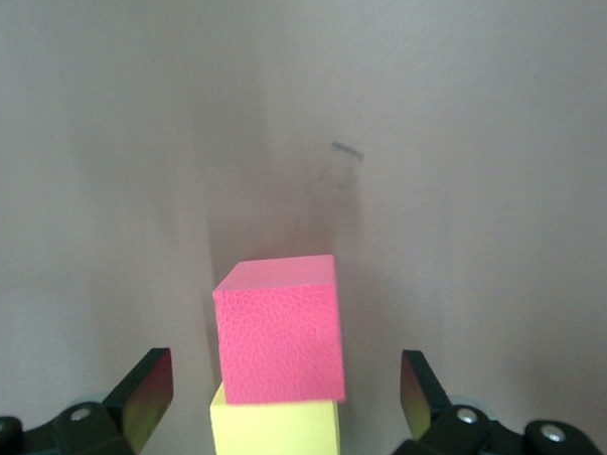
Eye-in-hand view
(1) How far back from the lens is the red block at (280, 327)?
(A) 181 millimetres
(B) 106 millimetres
(C) 307 millimetres
Solution: (A) 181 millimetres
(2) Which one is deeper in the image, the yellow block at (276, 435) or the surface at (414, 148)?
(A) the surface at (414, 148)
(B) the yellow block at (276, 435)
Solution: (A) the surface at (414, 148)
(3) Please tell me the depth of the surface at (105, 194) as seen from the camera.
(A) 458 millimetres
(B) 240 millimetres
(C) 126 millimetres
Solution: (B) 240 millimetres
(4) What's the distance from my viewpoint to the surface at (514, 352)?
(A) 843 millimetres
(B) 449 millimetres
(C) 239 millimetres
(D) 127 millimetres
Solution: (C) 239 millimetres
(5) Say the depth of the surface at (259, 210).
(A) 237 millimetres
(B) 133 millimetres
Solution: (A) 237 millimetres
(6) I want to know how far the surface at (43, 99) is from the camera.
(A) 118 millimetres
(B) 923 millimetres
(C) 465 millimetres
(D) 234 millimetres
Solution: (D) 234 millimetres
